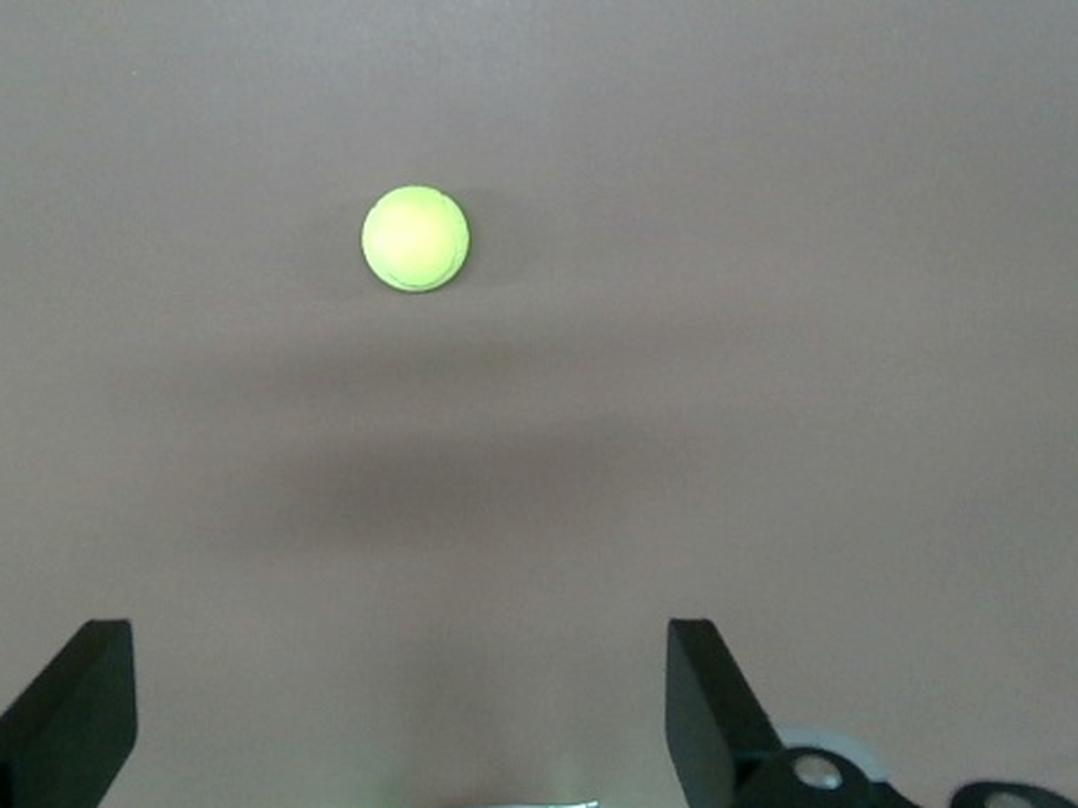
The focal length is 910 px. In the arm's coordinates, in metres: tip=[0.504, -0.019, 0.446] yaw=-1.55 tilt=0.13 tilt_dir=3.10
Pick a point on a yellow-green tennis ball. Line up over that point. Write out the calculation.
Yellow-green tennis ball: at (414, 225)
Spot straight below the gripper: (448, 252)
Error right in the picture ~ -0.020 m
Error up in the picture ~ 0.017 m
Picture right, in the arm's axes = (cos(yaw), sin(yaw)) = (cos(-1.55), sin(-1.55)) = (0.021, -1.000)
Picture up, in the arm's axes = (-sin(yaw), cos(yaw)) = (1.000, 0.021)
Move = error right * picture right + error up * picture up = -0.020 * (0.021, -1.000) + 0.017 * (1.000, 0.021) = (0.017, 0.020) m
Goal = tip + move = (0.504, -0.019) + (0.017, 0.020) = (0.521, 0.001) m
Length of the move = sqrt(0.017**2 + 0.020**2) = 0.026 m
Lined up before the move (within 0.02 m)? 0.026 >= 0.02, so no
